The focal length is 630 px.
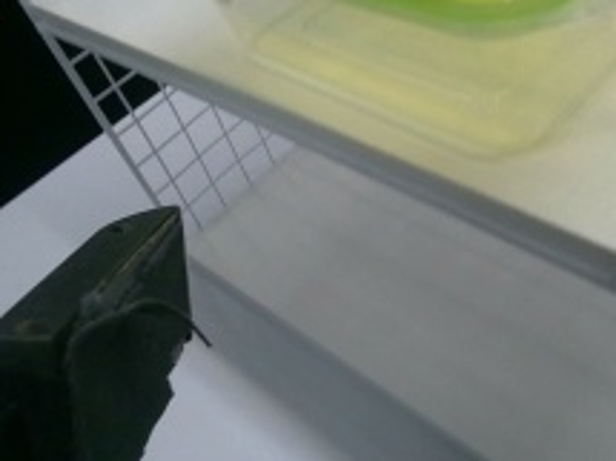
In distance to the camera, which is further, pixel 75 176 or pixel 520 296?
pixel 75 176

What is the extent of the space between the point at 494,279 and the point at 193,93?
0.206 metres

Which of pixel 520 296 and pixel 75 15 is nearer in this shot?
pixel 75 15

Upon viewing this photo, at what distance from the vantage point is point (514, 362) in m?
0.318

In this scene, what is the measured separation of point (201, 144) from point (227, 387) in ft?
0.754

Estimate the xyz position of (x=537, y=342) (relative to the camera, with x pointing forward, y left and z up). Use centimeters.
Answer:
(32.2, -12.2, -5.9)

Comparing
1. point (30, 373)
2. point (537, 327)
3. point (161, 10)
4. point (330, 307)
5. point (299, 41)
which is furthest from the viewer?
point (330, 307)

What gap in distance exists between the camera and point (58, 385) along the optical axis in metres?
0.069

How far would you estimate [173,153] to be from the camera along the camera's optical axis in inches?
21.23

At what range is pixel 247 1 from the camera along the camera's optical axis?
0.207 m

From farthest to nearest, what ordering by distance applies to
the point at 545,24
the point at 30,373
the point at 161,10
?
the point at 161,10
the point at 545,24
the point at 30,373

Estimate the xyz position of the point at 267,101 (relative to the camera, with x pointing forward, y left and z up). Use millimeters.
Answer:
(202, 12, 42)

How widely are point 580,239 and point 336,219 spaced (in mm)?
290

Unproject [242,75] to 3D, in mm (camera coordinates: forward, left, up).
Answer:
(216, 22, 53)

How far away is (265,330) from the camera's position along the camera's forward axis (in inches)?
15.60

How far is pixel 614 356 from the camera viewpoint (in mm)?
303

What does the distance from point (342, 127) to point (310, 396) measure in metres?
0.216

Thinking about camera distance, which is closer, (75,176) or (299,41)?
(299,41)

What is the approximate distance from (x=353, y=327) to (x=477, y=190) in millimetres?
221

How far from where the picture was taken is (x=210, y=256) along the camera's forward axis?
433mm

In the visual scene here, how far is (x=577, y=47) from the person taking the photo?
15.6 cm

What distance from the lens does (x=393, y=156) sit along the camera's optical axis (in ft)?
0.549

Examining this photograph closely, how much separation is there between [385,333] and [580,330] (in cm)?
10.6
